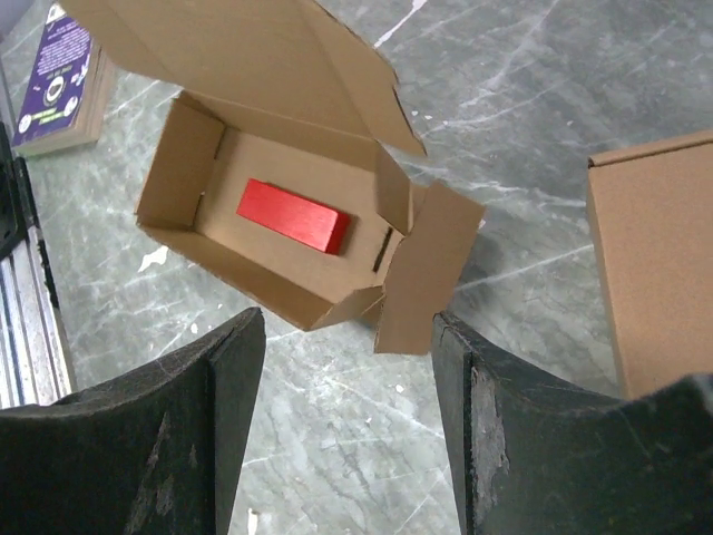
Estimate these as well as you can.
The box at pixel (650, 205) stays put while the red block at pixel (303, 220) is moved to it. Is that move closer to the camera or farther from the camera?
closer

Is rightward gripper motion going to take it toward the red block at pixel (303, 220)? Yes or no?
No.

Which lateral direction increases the gripper's distance from the box at pixel (650, 205)?
left

